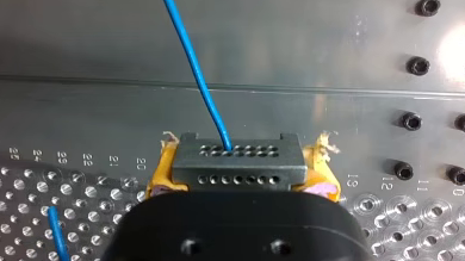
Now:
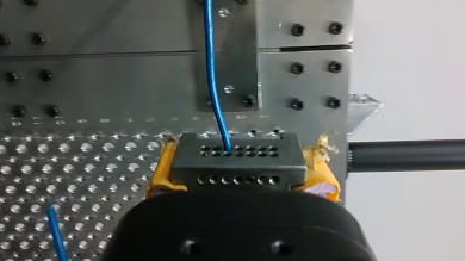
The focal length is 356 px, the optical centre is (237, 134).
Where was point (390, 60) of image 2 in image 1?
out of view
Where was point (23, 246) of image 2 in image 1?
out of view
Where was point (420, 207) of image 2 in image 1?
out of view
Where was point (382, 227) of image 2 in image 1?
out of view
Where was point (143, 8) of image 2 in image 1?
out of view
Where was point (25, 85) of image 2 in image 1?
[424, 133]
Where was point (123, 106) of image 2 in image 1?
out of view
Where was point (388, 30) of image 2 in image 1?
out of view
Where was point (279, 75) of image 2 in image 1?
out of view
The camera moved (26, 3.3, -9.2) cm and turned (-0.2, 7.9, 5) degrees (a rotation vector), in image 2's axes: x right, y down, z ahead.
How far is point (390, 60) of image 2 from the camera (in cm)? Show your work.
In image 1: out of view, so can't triangulate
Depth ≈ 33.0 cm
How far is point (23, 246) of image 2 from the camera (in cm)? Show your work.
In image 1: out of view, so can't triangulate
Depth ≈ 35.9 cm
